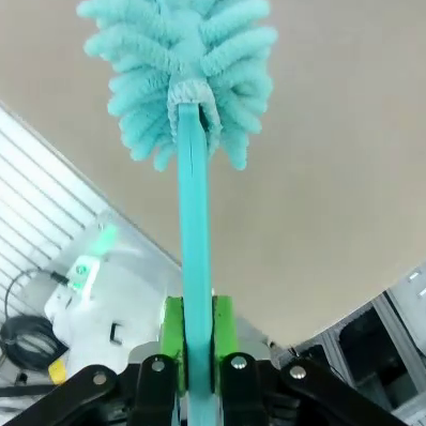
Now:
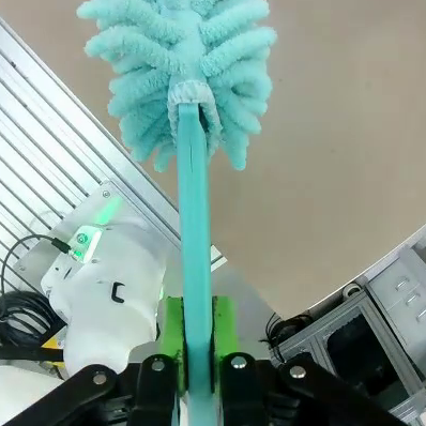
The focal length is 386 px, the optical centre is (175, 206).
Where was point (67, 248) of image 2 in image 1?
[66, 281]
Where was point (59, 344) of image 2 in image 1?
[65, 365]
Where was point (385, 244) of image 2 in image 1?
[387, 277]
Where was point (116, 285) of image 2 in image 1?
[114, 325]
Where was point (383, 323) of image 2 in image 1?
[395, 317]
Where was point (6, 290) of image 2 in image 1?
[12, 315]
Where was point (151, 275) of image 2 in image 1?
[152, 306]
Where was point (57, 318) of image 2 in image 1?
[60, 342]
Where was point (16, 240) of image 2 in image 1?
[18, 270]
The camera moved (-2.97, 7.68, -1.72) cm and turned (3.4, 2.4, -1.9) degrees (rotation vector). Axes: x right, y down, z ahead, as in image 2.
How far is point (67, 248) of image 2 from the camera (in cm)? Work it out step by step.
Same point in image 1: (66, 281)
Lens distortion: too large to triangulate
Estimated depth ~ 55.9 cm
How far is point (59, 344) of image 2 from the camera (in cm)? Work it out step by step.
Same point in image 1: (65, 365)
Lens distortion: too large to triangulate
Estimated depth ~ 62.3 cm
